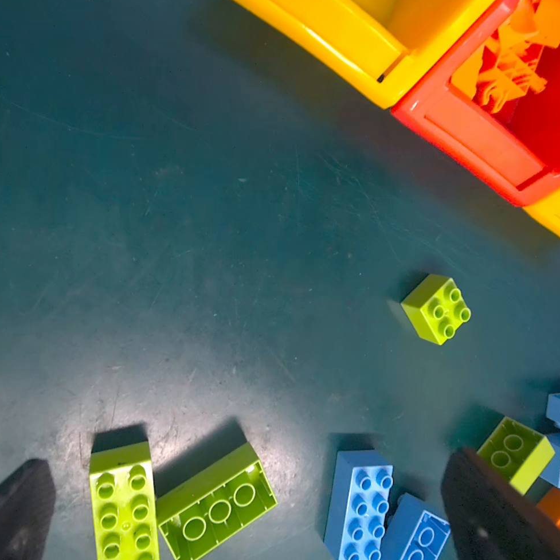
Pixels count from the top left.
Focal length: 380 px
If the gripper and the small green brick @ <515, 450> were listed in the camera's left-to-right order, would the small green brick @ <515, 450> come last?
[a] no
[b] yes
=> [b] yes
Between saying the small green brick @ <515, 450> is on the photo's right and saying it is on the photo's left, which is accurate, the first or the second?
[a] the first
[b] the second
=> [a] the first
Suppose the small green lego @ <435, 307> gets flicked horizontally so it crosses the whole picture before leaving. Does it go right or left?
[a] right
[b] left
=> [b] left
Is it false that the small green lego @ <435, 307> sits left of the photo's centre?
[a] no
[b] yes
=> [b] yes
